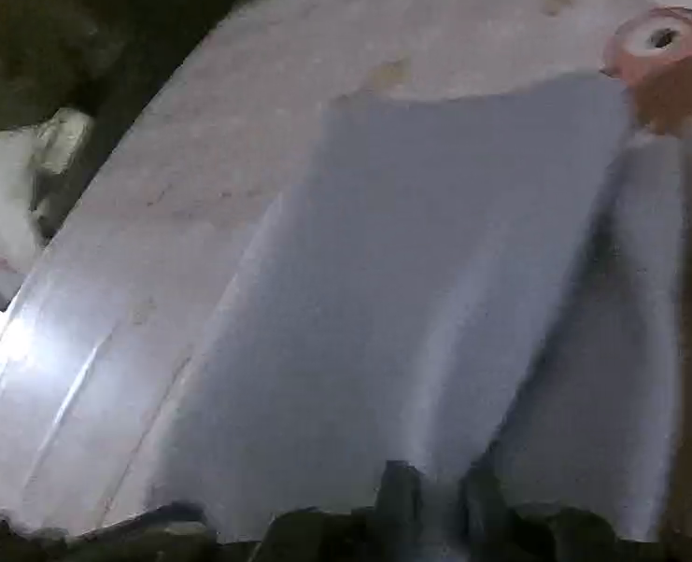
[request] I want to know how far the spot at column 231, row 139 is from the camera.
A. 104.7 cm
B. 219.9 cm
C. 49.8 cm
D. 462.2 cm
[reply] C. 49.8 cm
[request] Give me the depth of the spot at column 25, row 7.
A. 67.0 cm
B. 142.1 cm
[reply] A. 67.0 cm
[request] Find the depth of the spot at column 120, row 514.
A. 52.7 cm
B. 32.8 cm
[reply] B. 32.8 cm
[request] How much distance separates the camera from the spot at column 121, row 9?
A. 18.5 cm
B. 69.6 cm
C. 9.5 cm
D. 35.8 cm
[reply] B. 69.6 cm
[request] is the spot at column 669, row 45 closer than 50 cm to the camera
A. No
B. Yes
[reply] B. Yes
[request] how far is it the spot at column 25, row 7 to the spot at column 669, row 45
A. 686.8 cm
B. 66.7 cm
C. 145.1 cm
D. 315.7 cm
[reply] B. 66.7 cm
